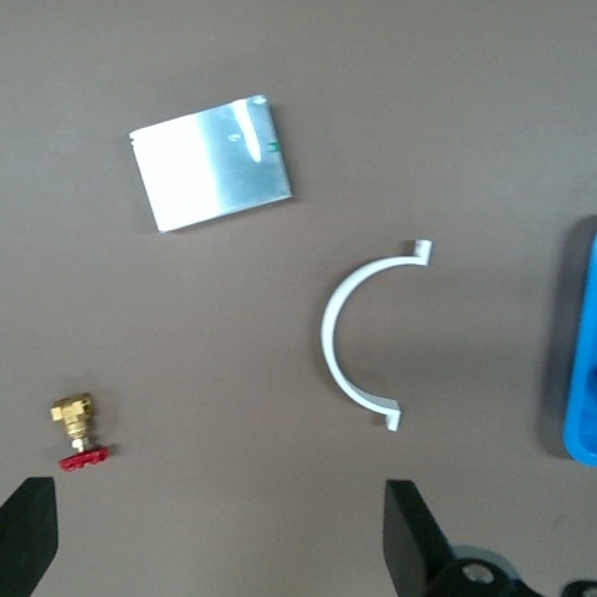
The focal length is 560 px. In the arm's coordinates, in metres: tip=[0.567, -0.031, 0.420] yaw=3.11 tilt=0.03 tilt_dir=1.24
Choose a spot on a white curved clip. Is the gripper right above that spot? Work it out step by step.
White curved clip: pixel (380, 404)
Going straight down, the gripper lands at: (248, 312)
Error right in the image ≈ 0.134 m
Error up in the image ≈ -0.097 m
Image right, in the arm's axes = (cos(yaw), sin(yaw)) = (cos(3.11), sin(3.11)) = (-1.000, 0.032)
Image up, in the arm's axes = (-sin(yaw), cos(yaw)) = (-0.032, -1.000)
Move = error right · image right + error up · image up = 0.134 · (-1.000, 0.032) + (-0.097) · (-0.032, -1.000) = (-0.131, 0.101) m
New position = tip + move = (0.567, -0.031) + (-0.131, 0.101) = (0.436, 0.070) m
Length of the move = √((-0.131)² + 0.101²) = 0.165 m
Lined up (within 0.02 m)? 0.165 ≥ 0.02, so no
